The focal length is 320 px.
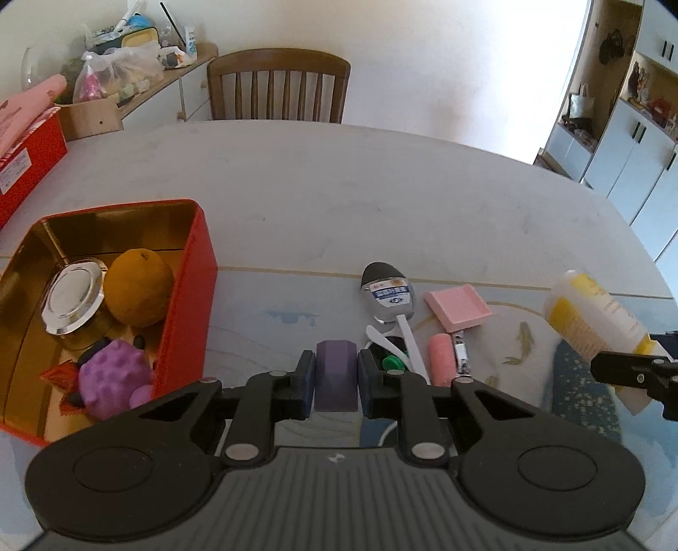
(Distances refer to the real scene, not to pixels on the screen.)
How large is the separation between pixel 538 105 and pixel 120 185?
53.26 inches

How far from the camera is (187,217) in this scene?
21.9cm

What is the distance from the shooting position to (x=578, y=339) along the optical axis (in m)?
0.15

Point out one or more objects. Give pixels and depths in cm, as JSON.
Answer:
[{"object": "red tin", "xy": [186, 322], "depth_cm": 17.0}, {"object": "orange", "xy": [137, 288], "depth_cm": 17.1}, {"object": "purple block", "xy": [335, 375], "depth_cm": 12.2}]

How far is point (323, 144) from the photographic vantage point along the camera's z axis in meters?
0.40

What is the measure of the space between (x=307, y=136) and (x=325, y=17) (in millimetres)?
709

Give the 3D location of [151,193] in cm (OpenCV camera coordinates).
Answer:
(-21.2, -10.4, 31.4)

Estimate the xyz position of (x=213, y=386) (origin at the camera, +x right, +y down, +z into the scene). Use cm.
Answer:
(-3.8, 3.2, 9.0)

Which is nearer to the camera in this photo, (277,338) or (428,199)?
(277,338)

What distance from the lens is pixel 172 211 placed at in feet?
0.70

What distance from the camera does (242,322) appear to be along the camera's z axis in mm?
223

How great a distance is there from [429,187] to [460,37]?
0.86 meters

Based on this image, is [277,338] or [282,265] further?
[282,265]

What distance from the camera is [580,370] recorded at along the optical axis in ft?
0.70

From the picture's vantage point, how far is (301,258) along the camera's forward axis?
0.873ft

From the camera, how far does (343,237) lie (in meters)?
0.29

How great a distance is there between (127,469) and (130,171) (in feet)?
1.39

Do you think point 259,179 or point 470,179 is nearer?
point 259,179
